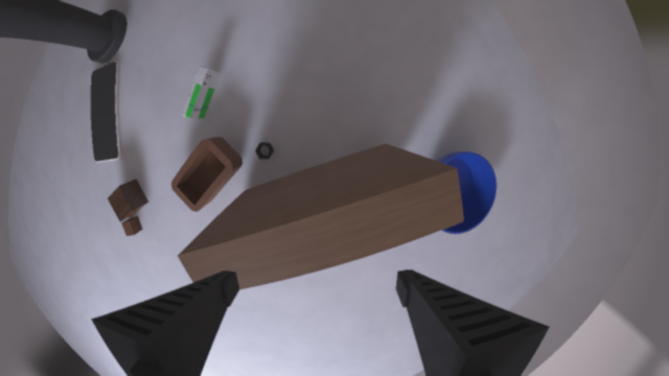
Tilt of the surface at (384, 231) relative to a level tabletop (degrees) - 0°
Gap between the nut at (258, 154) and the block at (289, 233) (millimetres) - 27 mm
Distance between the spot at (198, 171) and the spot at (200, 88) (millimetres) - 107 mm
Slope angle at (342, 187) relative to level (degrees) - 90°
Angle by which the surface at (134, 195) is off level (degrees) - 90°
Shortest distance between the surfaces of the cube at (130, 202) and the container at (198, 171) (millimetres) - 82 mm
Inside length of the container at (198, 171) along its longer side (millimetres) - 67 mm
